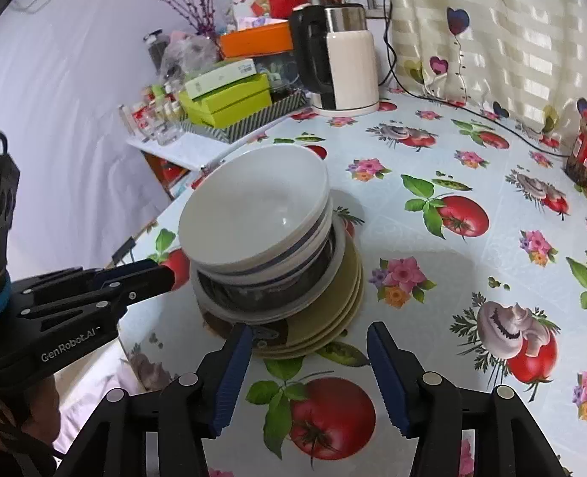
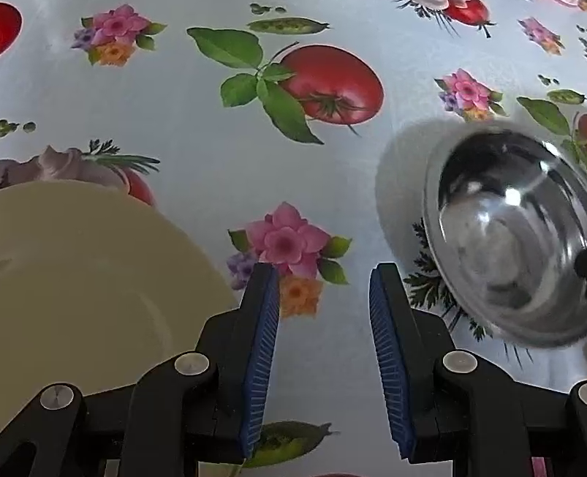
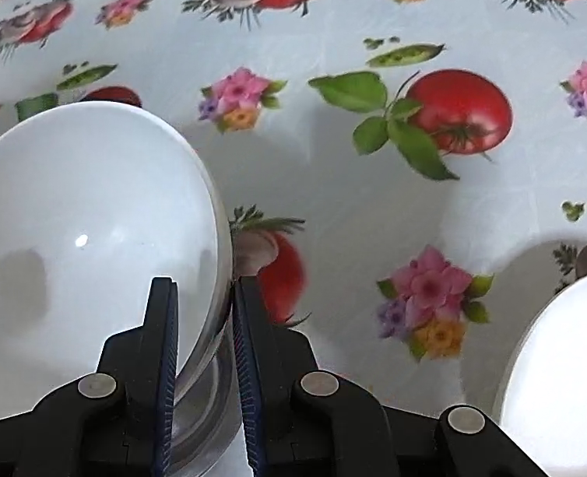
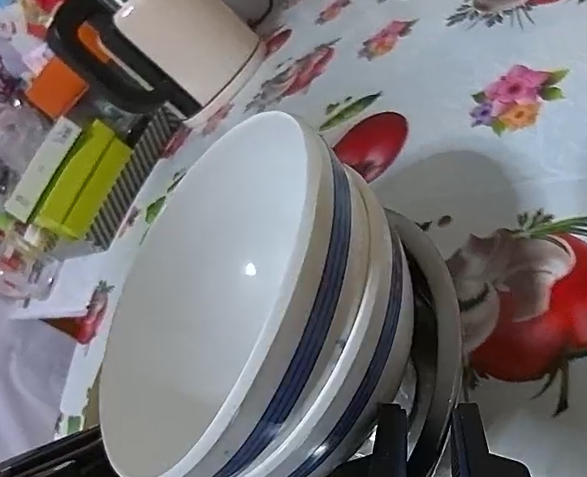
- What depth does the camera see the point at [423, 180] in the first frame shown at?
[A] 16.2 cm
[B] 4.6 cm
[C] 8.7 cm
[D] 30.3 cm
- D
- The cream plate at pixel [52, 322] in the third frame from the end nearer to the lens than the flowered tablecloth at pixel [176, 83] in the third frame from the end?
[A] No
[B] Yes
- B
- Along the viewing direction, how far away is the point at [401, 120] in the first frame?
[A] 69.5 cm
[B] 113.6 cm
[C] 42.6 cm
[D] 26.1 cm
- C
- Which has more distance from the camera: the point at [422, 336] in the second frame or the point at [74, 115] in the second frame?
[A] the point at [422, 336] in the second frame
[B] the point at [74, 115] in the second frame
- B
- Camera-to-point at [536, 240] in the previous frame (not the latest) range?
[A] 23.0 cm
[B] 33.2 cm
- A
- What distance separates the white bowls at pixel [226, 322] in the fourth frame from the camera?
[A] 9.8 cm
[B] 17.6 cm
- B
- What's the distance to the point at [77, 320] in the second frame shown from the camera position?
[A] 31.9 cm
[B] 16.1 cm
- B
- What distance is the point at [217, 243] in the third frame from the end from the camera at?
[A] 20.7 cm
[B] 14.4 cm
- A
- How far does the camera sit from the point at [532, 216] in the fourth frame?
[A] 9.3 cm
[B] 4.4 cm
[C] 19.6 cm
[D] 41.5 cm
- C
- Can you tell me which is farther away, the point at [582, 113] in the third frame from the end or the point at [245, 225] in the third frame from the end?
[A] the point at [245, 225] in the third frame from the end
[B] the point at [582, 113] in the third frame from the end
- B
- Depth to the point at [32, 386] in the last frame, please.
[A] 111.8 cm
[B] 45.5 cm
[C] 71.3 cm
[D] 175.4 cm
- A
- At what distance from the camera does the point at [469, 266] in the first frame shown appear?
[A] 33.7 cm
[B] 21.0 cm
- B
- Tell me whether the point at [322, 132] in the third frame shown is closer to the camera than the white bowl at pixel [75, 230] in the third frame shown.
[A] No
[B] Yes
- A
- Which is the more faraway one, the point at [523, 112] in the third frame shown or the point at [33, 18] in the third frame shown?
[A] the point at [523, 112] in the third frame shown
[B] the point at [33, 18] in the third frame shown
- B
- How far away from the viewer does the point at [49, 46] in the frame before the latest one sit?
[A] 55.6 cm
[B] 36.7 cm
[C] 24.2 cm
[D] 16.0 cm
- B
